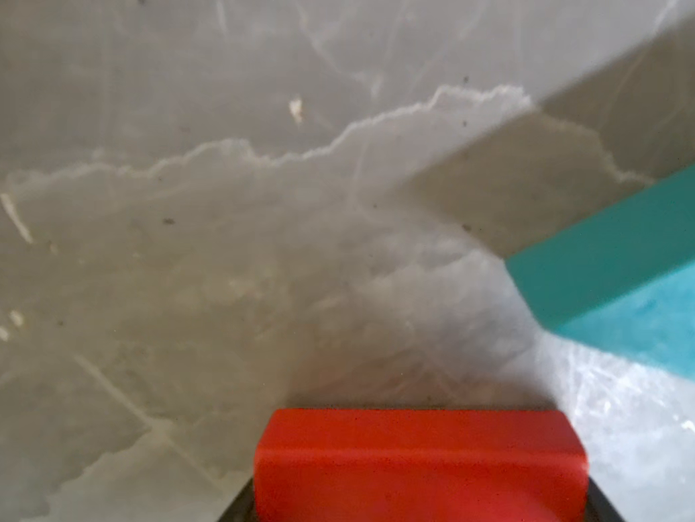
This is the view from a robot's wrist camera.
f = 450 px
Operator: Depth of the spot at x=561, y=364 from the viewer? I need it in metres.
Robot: That's 0.084 m.
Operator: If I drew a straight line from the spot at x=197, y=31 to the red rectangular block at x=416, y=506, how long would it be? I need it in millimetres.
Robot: approx 85 mm
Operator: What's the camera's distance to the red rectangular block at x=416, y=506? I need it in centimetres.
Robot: Looks like 7.8 cm.
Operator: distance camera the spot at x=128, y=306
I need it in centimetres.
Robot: 9.5 cm, roughly.
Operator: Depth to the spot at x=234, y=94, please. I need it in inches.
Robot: The camera is 3.2 in from the spot at x=234, y=94.
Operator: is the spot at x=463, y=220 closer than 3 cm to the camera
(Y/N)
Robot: N
